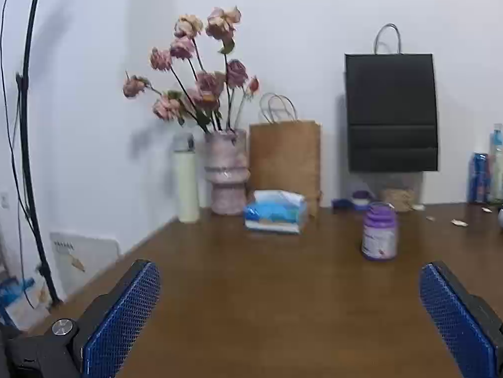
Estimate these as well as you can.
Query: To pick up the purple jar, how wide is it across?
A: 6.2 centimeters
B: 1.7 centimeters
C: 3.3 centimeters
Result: A
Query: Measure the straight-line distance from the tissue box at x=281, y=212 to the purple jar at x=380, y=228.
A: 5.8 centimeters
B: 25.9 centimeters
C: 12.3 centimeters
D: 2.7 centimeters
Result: B
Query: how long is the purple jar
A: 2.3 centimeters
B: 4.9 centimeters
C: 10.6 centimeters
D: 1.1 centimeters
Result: C
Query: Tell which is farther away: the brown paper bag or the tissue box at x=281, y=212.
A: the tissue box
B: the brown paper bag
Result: B
